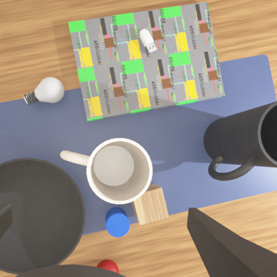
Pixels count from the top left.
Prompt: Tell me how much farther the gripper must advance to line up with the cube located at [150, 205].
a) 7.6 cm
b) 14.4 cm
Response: b)

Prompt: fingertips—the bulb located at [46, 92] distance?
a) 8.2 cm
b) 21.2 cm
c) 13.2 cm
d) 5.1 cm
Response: b)

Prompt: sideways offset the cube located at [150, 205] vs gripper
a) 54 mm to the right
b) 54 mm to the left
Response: a)

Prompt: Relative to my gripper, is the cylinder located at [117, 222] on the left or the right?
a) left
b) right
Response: b)

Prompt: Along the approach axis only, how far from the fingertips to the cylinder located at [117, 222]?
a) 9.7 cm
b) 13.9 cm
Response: b)

